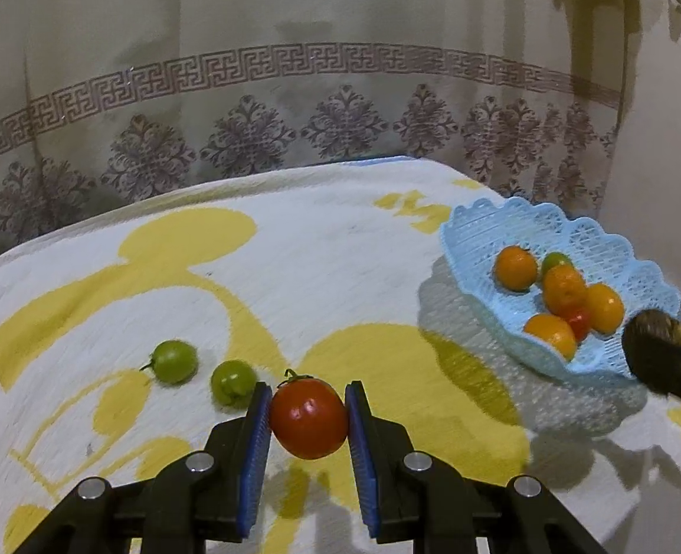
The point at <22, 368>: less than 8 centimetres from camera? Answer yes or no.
no

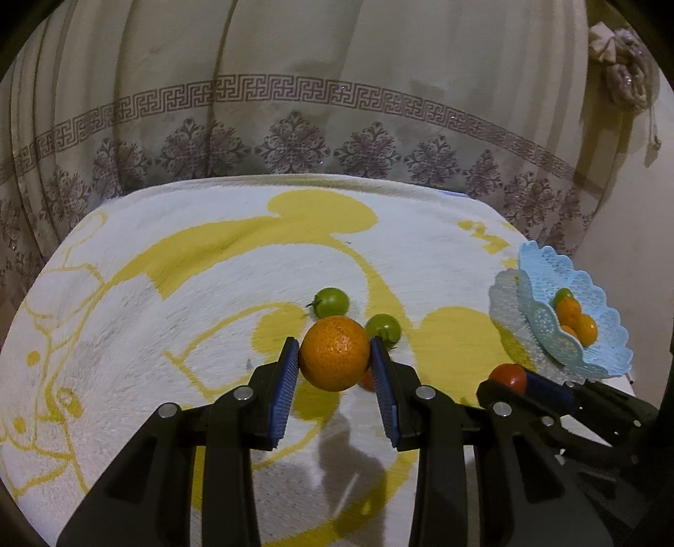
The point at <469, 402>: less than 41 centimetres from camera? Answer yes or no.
yes

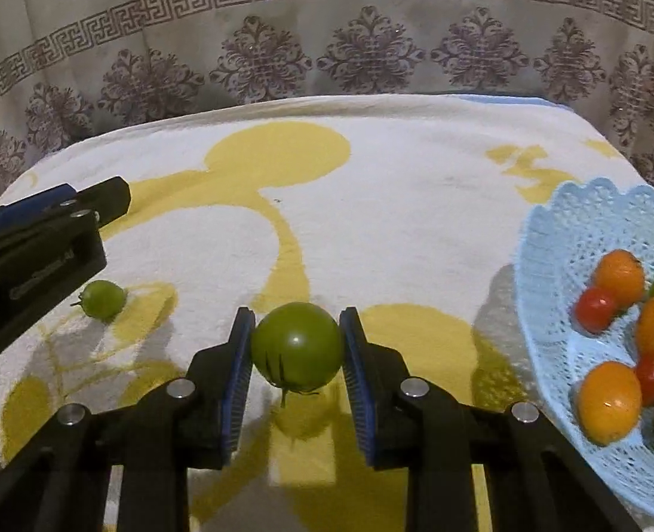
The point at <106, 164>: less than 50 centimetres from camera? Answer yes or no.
yes

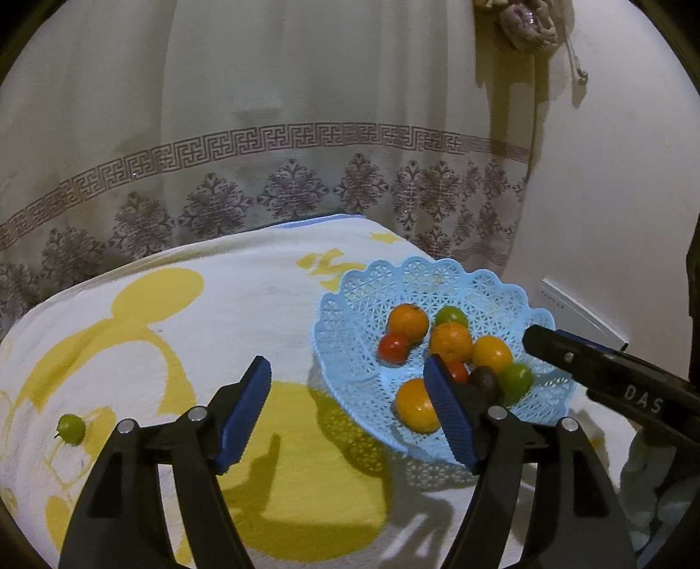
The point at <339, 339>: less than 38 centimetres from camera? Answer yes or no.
yes

